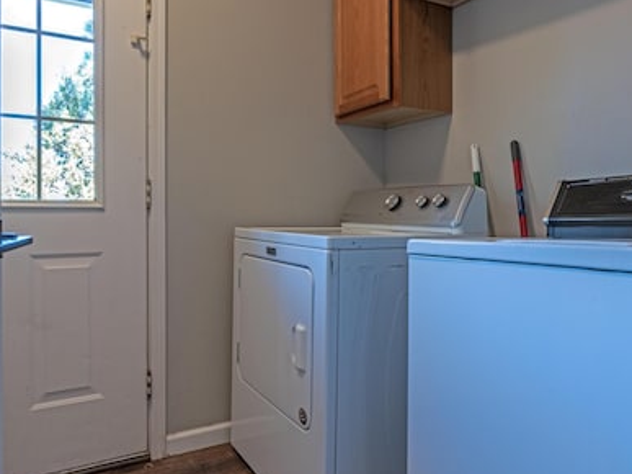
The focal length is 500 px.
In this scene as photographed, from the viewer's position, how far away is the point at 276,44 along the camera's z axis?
226cm

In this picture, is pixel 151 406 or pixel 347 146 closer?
pixel 151 406

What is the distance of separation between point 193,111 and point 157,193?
38 cm

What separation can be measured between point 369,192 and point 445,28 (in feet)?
2.56

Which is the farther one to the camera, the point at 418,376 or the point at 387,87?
the point at 387,87

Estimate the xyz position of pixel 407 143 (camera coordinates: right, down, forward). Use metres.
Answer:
(0.44, -0.46, 2.42)

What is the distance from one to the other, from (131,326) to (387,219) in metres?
1.13

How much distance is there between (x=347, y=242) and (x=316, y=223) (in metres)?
0.92

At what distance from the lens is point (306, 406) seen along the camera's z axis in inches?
61.3

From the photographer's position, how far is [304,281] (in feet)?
5.14

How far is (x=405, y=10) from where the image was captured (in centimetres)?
202

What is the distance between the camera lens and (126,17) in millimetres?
1951

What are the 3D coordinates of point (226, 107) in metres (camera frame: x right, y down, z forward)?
(-0.39, -0.57, 2.16)

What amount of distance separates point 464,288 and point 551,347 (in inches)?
8.3

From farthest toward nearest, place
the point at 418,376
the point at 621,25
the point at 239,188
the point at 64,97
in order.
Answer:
the point at 239,188 → the point at 64,97 → the point at 621,25 → the point at 418,376

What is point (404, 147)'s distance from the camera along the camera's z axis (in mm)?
2444

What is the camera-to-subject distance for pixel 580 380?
0.82 m

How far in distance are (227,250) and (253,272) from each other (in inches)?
13.0

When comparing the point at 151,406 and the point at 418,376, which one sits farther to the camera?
the point at 151,406

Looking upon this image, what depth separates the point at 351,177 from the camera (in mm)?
2487

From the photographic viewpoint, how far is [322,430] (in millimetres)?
1483

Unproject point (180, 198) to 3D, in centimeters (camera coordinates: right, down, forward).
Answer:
(-57, -16, 208)

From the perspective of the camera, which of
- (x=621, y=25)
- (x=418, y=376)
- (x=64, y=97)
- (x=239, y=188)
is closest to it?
(x=418, y=376)
